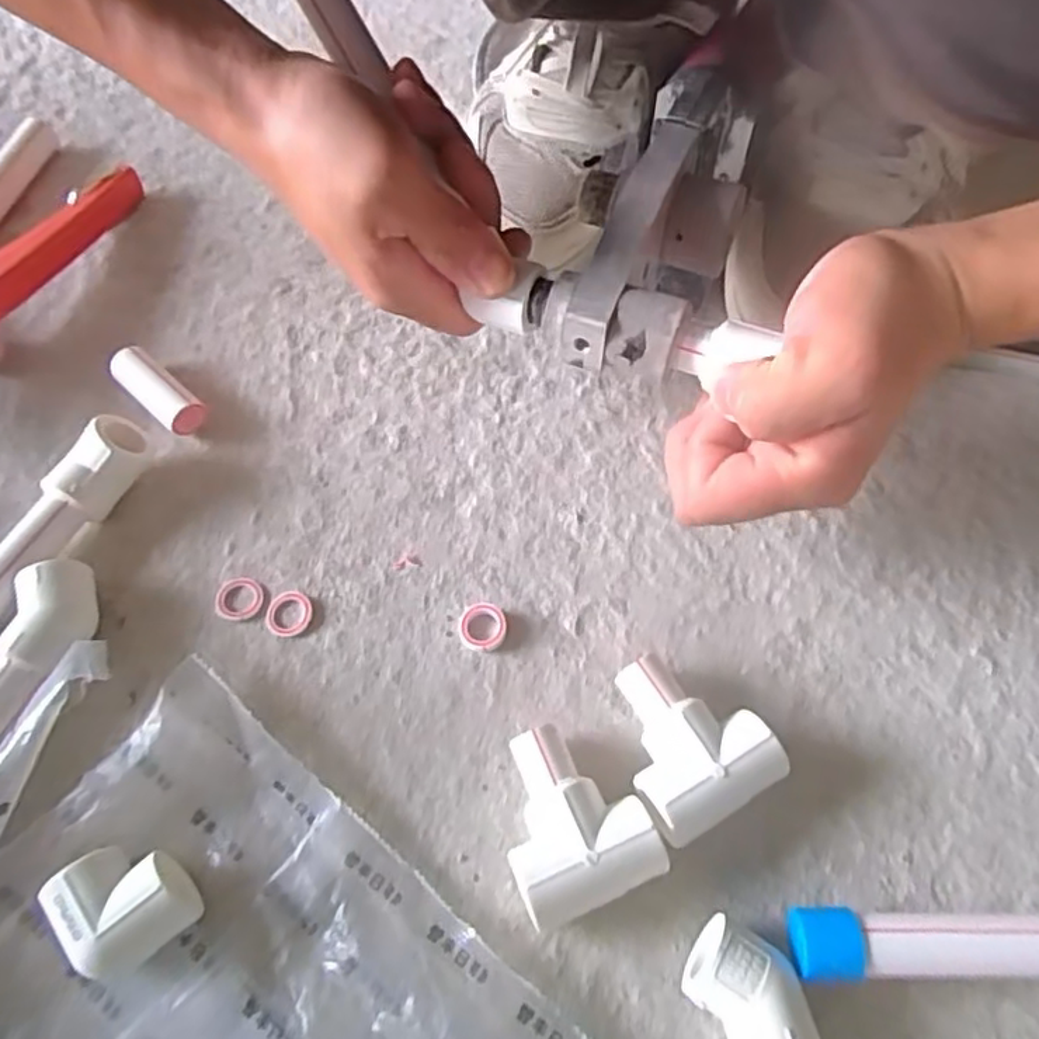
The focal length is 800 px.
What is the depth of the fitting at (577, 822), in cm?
30.4
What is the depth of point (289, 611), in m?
0.354
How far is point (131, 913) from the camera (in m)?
0.276
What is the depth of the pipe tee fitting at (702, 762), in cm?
31.6
